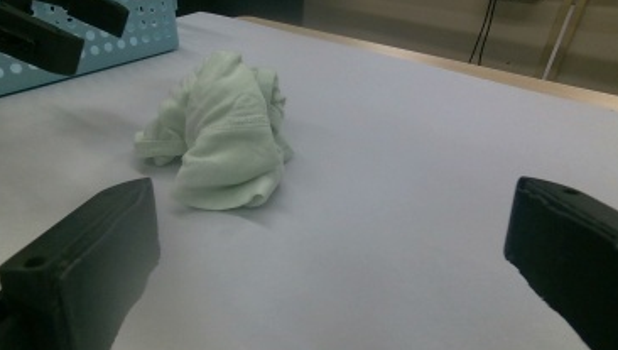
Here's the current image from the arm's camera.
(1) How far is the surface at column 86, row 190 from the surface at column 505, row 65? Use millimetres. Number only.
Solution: 1447
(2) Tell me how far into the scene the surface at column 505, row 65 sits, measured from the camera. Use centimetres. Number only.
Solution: 132.7
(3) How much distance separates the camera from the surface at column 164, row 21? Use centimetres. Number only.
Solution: 42.8
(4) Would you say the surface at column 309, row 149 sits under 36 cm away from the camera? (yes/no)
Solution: yes
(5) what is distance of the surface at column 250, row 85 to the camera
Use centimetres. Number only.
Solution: 21.3
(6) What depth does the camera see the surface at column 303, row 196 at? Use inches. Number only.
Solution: 8.7
